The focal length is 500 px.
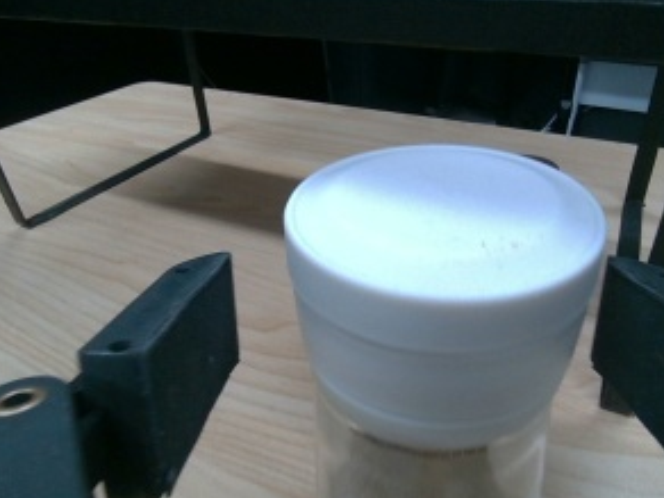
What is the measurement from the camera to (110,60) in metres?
1.182

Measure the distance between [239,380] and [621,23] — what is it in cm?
16.5

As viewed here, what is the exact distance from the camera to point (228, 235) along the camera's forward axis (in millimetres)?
278

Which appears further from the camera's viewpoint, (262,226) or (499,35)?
(262,226)

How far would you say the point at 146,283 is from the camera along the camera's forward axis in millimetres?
245

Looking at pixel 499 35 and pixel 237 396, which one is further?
pixel 237 396

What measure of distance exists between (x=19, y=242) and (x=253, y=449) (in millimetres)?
202

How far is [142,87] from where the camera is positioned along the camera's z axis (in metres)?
0.545

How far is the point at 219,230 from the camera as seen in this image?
0.928 ft

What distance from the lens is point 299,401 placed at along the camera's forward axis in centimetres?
17.8

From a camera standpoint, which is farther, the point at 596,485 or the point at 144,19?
the point at 144,19

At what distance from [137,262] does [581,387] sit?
213mm

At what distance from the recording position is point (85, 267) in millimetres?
260

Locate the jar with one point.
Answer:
[442,258]

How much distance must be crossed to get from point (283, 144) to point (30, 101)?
0.921 m

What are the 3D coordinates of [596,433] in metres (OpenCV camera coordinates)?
(0.087, 0.060, 0.155)

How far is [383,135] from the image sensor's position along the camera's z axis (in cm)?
40.0

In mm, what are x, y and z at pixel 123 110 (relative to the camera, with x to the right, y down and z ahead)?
(-194, -130, 479)
